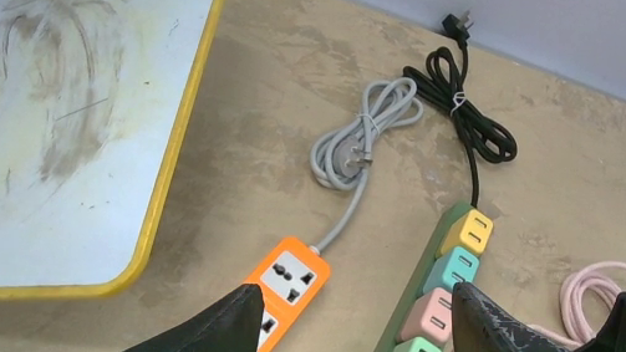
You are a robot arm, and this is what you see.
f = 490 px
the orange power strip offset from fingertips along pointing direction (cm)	14
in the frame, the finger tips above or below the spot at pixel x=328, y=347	above
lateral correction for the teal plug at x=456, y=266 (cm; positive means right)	7
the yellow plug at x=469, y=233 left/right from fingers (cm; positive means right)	8
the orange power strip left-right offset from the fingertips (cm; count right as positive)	-6
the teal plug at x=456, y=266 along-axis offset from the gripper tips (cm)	15
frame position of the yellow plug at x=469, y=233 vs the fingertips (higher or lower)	higher
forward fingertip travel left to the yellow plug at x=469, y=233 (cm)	18
